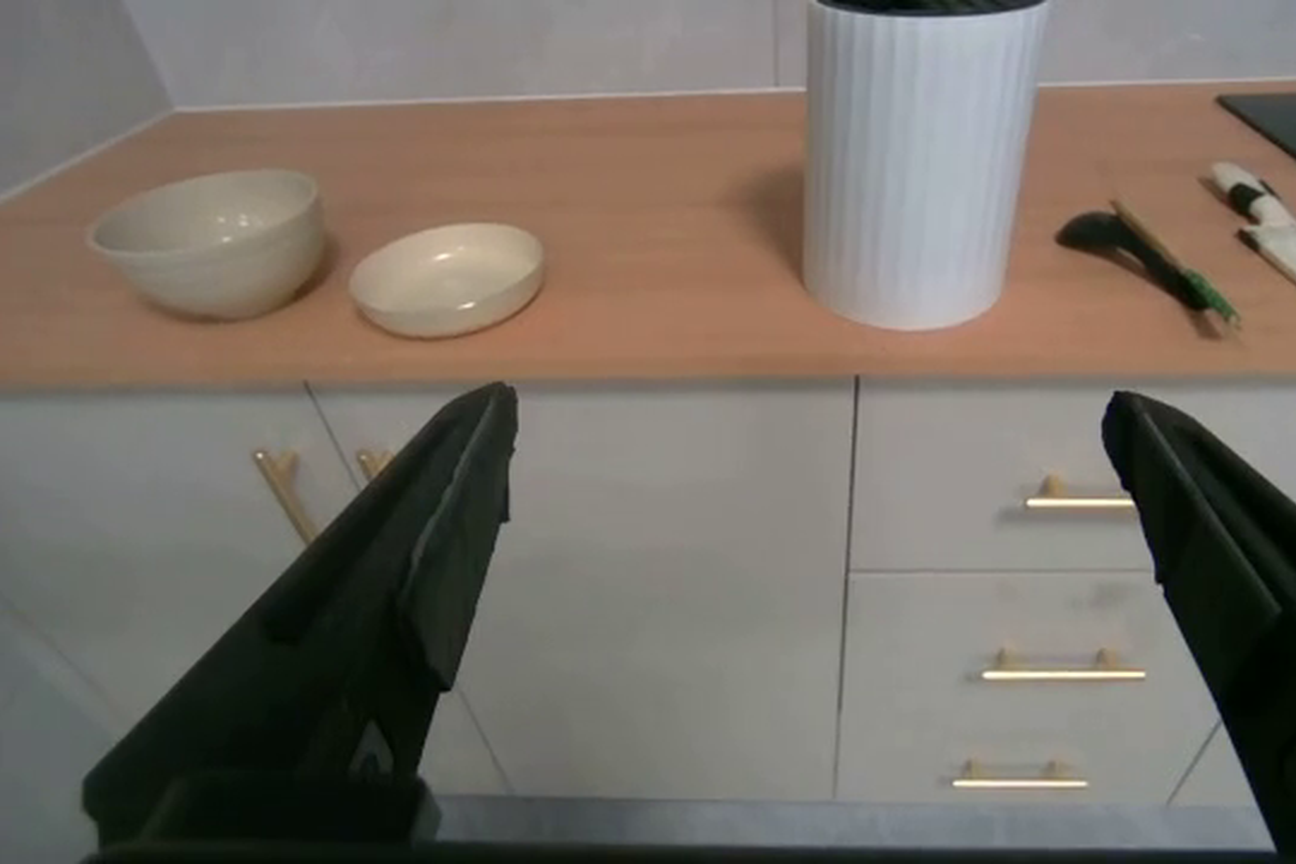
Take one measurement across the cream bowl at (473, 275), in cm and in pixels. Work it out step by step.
True size ≈ 12.8 cm
Opposite edges: (356, 299), (542, 262)
Size in the image = √((542 - 356)² + (299 - 262)²) = 190 px
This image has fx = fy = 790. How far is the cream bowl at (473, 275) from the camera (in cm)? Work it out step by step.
Distance from the camera = focal length · true size / size in the image = 790 · 12.8 / 190 = 53.2 cm
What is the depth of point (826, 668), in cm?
73.8
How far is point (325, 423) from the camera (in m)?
0.563
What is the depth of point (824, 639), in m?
0.709
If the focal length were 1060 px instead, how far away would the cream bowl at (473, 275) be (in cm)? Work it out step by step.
Distance from the camera = focal length · true size / size in the image = 1060 · 12.8 / 190 = 71.4 cm
